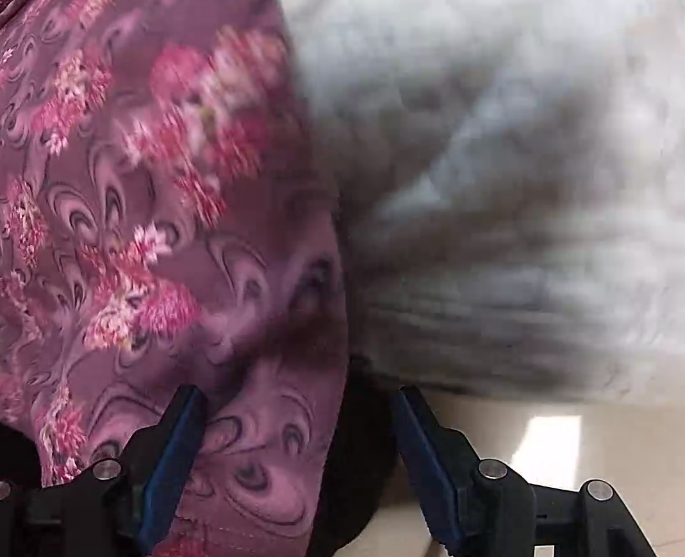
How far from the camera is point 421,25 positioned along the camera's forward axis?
0.273 ft

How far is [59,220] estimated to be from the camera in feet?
0.44

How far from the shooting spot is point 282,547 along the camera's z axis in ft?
0.29

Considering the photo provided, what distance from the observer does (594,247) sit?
0.08 metres

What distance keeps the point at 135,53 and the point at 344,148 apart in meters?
0.09

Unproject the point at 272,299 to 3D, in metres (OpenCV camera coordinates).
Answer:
(-0.019, 0.006, 0.108)

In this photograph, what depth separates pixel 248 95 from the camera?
0.10 metres

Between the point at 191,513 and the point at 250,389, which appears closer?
the point at 191,513

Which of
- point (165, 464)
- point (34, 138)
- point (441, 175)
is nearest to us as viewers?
point (165, 464)

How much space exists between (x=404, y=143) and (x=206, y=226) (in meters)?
0.06

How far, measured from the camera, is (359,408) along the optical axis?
0.468ft

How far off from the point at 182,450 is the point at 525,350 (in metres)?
0.10

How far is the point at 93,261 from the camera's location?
5.16 inches

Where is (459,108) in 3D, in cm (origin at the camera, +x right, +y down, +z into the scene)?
(2.9, -4.1, 8.6)

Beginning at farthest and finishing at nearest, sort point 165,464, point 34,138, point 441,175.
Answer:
point 34,138, point 441,175, point 165,464

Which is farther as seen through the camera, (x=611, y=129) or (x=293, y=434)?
(x=293, y=434)

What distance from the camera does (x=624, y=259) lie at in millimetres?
81

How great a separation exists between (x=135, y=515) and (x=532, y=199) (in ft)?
0.36

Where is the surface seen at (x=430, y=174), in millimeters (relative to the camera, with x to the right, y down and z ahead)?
(23, -26, 96)

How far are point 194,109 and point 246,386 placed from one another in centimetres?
8.6

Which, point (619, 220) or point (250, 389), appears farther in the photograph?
point (250, 389)

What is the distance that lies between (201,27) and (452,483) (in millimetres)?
147

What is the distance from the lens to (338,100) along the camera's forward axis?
0.318ft
